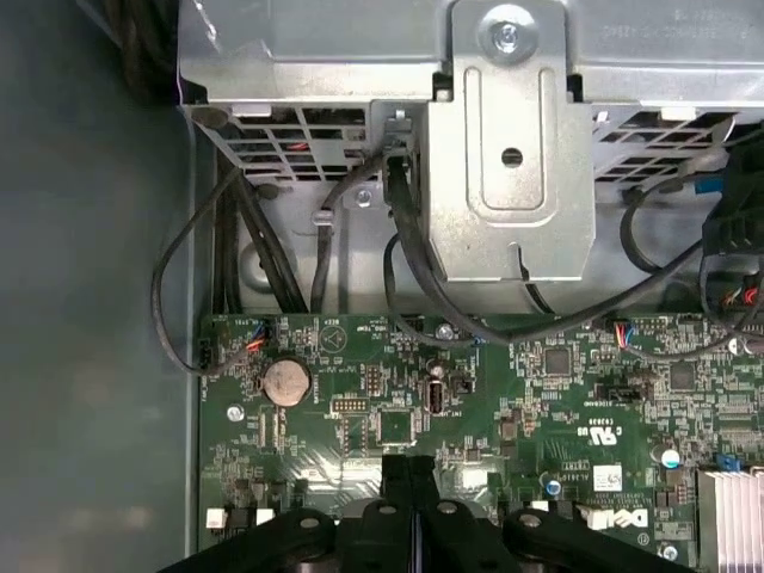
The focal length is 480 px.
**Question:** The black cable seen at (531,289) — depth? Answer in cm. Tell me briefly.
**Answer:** 22.2 centimetres.

